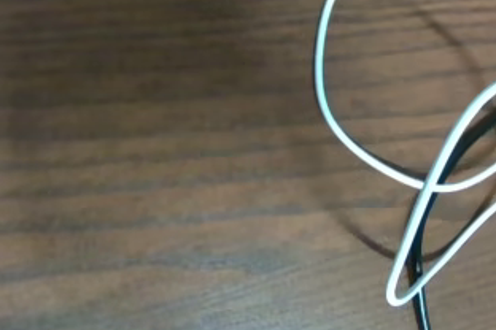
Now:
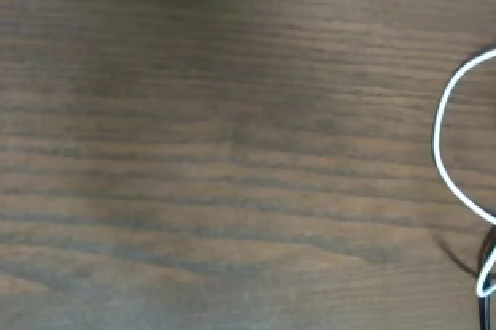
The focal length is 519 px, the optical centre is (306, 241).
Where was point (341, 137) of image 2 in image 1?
[176, 103]
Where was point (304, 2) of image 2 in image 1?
out of view
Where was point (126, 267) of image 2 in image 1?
out of view
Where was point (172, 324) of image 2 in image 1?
out of view
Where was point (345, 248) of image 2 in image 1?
[210, 260]
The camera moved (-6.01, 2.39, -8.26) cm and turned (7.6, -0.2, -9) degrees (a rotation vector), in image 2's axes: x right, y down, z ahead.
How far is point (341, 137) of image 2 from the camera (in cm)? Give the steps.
Same point in image 1: (176, 103)
Lens distortion: small
Corrected for the turn = (176, 103) rotated by (-7.6, 0.2, 9) degrees = (199, 157)
Disparity in x = 199 - 341 = -142 px
Pixels from centre = 199 - 306 = -107 px
Depth = (focal length * move right - pixels from centre * move ahead) / disparity = (519 * (-6.01) - (-107) * (-8.26)) / (-142) = (-3119.19 - 883.82) / (-142) = -4003.01 / (-142) = 28.2 cm
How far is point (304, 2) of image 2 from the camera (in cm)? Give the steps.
Same point in image 1: out of view, so can't triangulate
Estimated depth ≈ 28.1 cm
